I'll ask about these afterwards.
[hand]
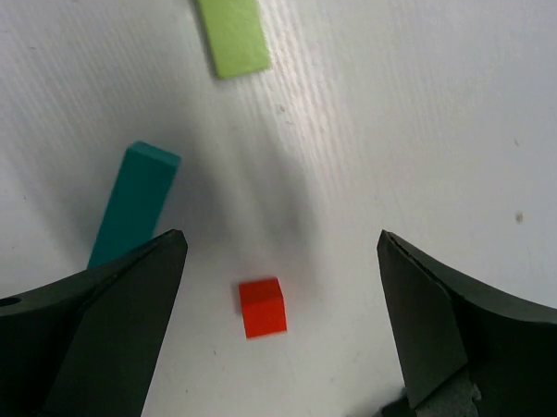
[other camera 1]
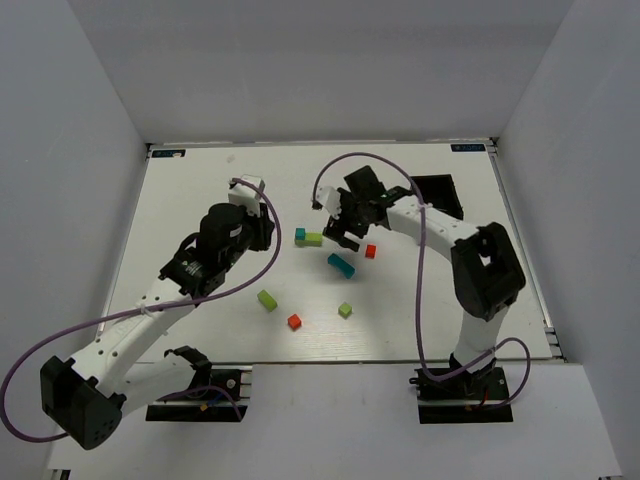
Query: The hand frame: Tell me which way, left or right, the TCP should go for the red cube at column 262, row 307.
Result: Left
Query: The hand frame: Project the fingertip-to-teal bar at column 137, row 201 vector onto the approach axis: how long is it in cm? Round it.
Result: 3cm
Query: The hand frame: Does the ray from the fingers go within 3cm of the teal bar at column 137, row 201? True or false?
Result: False
